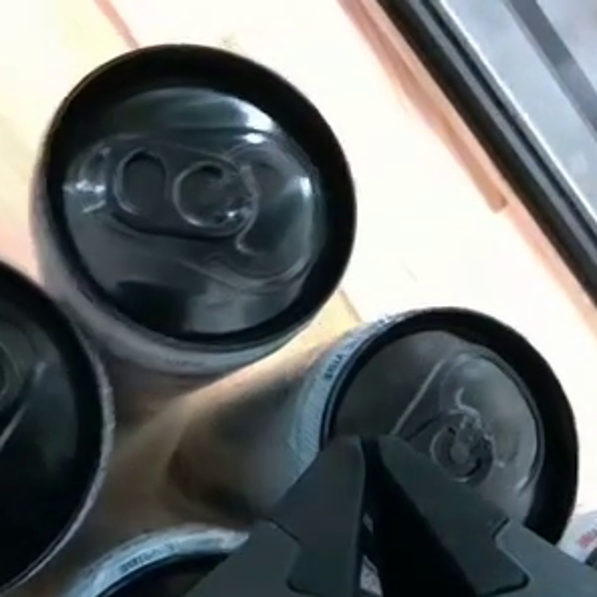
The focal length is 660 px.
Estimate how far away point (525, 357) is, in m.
0.127
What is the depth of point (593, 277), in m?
0.381
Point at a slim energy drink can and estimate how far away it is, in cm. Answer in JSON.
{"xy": [194, 192], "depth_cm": 11.2}
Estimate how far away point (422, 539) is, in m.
0.075
